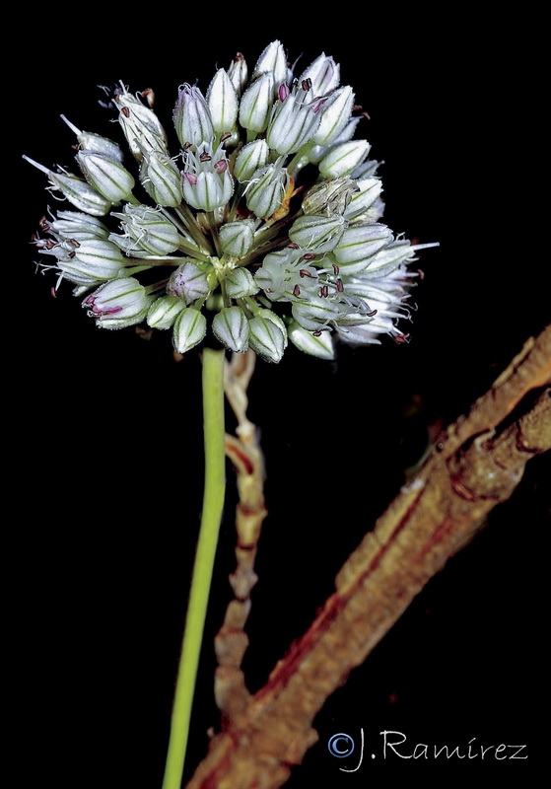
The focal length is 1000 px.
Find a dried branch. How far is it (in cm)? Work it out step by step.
Location: (246, 540)
Endpoints: (229, 724), (249, 351)
Apparent size = √((249 - 229)² + (724 - 351)²) = 374 px
Actual size ≈ 3.5 cm
Distance from the camera = focal length × actual size / apparent size = 1000 × 3.5 / 374 = 9.4 cm
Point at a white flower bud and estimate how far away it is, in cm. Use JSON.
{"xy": [76, 190], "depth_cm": 8.5}
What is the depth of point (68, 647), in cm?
10.8
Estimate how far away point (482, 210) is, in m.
0.109
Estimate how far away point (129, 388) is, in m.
0.116
